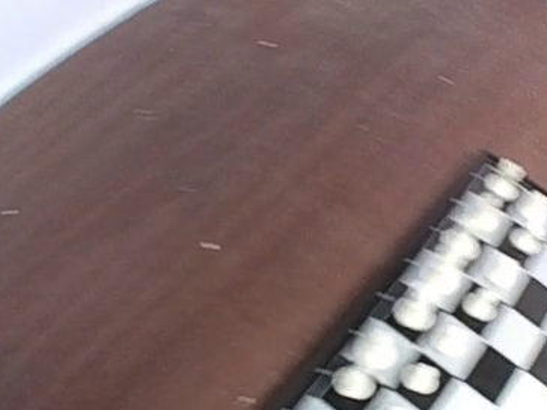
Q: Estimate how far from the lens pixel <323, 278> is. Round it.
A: 13 inches
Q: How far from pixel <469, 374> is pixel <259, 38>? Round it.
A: 14 inches
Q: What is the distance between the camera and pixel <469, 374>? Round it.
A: 11 inches
